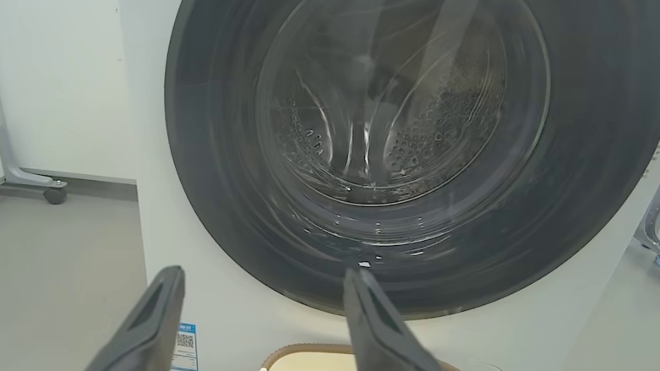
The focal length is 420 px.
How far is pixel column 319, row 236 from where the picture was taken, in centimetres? Looks like 50.7 cm.
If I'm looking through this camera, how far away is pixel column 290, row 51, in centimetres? Its depth is about 45.4 cm.
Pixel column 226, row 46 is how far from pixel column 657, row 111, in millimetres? That's roughly 401 mm.
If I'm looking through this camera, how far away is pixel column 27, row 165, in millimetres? Looks like 1100 mm.
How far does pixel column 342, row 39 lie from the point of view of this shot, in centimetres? 46.7 cm, roughly.
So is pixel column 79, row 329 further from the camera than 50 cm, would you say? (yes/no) yes
